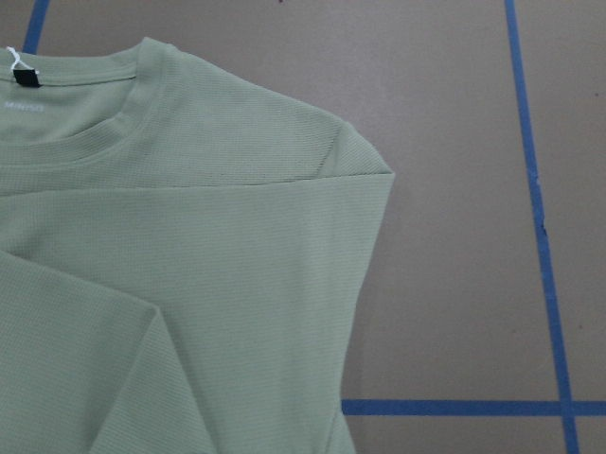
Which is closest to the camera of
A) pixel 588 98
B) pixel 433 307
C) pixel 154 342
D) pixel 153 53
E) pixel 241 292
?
pixel 154 342

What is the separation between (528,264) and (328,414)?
7.48 inches

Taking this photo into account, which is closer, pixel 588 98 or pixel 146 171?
pixel 146 171

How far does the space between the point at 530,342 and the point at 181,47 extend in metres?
0.341

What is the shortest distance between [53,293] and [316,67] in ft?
0.826

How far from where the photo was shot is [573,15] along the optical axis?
16.71 inches

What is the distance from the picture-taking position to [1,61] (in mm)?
310

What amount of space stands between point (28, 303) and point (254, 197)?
6.09 inches

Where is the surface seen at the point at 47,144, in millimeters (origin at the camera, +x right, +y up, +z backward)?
(-175, 56, -298)

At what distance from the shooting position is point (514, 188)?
35.2cm

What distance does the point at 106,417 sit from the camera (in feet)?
0.821

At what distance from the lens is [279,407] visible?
0.878 feet

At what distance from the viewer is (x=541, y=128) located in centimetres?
37.5

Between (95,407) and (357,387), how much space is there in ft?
0.519

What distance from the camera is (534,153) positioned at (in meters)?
0.366

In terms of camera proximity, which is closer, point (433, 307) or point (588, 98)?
point (433, 307)

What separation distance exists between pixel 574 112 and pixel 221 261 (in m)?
0.334

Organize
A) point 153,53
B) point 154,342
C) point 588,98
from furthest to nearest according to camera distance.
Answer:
1. point 588,98
2. point 153,53
3. point 154,342

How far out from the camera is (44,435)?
242mm

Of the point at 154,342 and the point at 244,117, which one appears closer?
the point at 154,342

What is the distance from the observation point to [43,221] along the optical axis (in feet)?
0.923

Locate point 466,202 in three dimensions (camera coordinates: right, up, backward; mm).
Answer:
(126, 18, -340)

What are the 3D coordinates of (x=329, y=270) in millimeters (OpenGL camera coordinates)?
(17, -31, -304)
